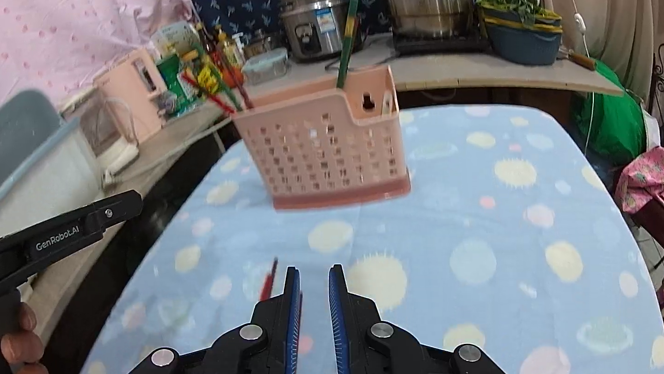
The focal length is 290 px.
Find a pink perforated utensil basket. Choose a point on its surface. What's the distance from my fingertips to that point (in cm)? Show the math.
Where the fingertips would meet: at (313, 284), depth: about 12.9 cm
Pink perforated utensil basket: at (321, 148), depth: about 31.4 cm
Ahead = object depth - fingertip depth = 31.4 - 12.9 = 18.5 cm
Right of the fingertips: about 1.0 cm
Down from the fingertips: about -10.0 cm
Total distance = sqrt(ahead^2 + right^2 + down^2) = sqrt(18.5^2 + 1.0^2 + (-10.0)^2) = 21.1 cm
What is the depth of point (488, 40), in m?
0.578
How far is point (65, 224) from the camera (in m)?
0.101
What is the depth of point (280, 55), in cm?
80.5
